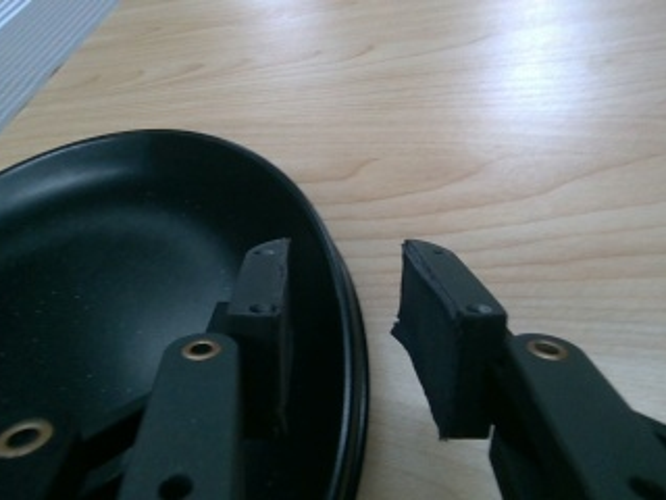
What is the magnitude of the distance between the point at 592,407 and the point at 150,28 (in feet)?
1.331

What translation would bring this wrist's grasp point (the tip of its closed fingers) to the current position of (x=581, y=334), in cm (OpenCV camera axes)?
(7.4, 2.0, 3.1)

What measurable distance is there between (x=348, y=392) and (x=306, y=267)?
0.051 meters

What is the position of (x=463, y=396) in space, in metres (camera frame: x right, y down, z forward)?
(0.022, 0.025, 0.079)

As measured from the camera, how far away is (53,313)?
18.1 cm

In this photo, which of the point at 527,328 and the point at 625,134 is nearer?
the point at 527,328

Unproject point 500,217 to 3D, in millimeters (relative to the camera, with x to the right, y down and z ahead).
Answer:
(63, -12, 175)

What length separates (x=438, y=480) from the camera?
5.02 inches

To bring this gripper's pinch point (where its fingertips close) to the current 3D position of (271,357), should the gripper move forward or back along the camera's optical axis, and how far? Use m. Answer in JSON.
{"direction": "back", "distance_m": 0.039}

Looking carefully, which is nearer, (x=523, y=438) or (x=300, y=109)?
(x=523, y=438)

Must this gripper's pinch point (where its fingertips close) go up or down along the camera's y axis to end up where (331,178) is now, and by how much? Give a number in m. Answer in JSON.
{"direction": "up", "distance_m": 0.039}

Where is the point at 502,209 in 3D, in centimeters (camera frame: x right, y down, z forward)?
(6.5, -1.6, 17.7)

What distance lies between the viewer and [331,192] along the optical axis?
0.203 metres

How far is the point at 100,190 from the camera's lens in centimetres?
20.1

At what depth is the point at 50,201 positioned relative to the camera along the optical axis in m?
0.196

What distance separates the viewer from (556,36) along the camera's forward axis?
0.233 metres

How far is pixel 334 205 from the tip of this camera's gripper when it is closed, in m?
0.089

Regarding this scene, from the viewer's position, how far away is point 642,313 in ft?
0.470

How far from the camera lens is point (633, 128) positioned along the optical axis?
0.612 ft

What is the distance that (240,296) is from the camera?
0.077 meters

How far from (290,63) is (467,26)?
104 mm

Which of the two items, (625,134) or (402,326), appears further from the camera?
(625,134)

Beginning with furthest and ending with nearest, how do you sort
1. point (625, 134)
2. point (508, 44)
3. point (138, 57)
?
point (138, 57)
point (508, 44)
point (625, 134)

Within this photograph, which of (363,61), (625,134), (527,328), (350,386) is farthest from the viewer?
(363,61)

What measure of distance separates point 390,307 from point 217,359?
0.341 ft

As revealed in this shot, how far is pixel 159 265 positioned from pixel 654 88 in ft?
0.723

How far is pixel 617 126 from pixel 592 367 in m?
0.158
